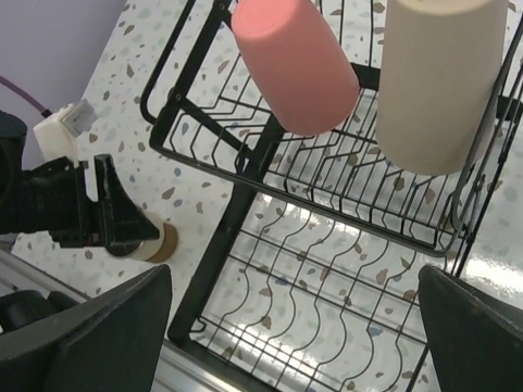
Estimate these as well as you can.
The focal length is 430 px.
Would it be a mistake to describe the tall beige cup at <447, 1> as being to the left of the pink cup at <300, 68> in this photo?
yes

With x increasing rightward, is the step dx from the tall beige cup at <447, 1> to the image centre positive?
no

